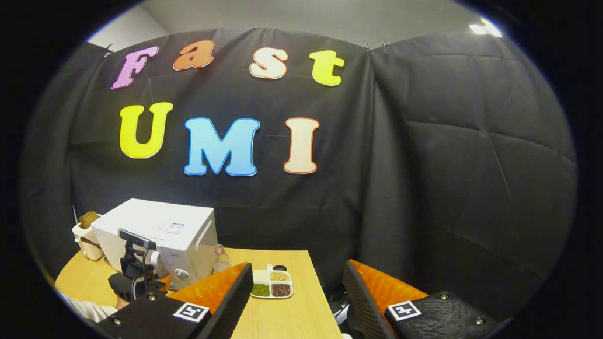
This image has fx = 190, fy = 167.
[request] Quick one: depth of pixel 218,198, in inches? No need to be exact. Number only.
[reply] 31
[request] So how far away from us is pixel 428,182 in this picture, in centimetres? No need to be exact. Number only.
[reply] 53
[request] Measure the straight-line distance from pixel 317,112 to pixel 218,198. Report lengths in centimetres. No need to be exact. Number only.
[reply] 66
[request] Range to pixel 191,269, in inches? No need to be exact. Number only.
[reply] 15
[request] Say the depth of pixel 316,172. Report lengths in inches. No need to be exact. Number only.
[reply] 35
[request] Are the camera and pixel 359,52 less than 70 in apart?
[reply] Yep
